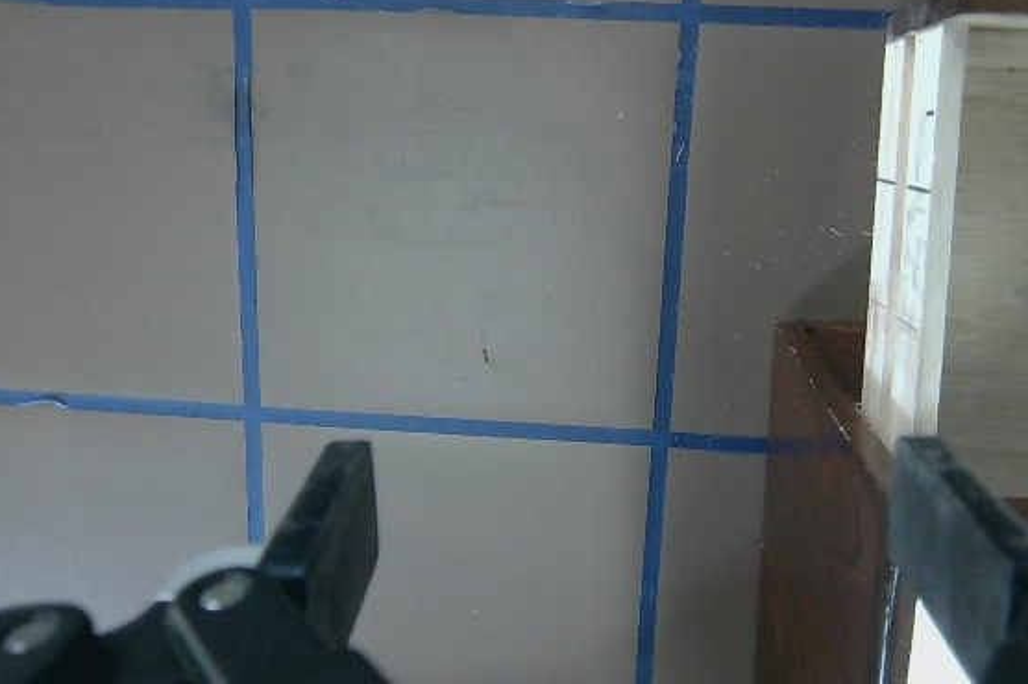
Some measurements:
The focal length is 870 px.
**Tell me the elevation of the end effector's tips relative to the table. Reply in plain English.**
The tips are 31.5 centimeters up.

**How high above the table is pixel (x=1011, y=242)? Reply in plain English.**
It's 12.3 centimeters up.

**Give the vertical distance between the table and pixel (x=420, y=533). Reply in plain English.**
It's 0.0 centimeters up.

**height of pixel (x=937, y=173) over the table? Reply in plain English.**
It's 16.9 centimeters up.

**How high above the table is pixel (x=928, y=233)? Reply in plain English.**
Its height is 17.0 centimeters.

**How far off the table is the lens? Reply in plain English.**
The camera is at 46.5 centimeters.

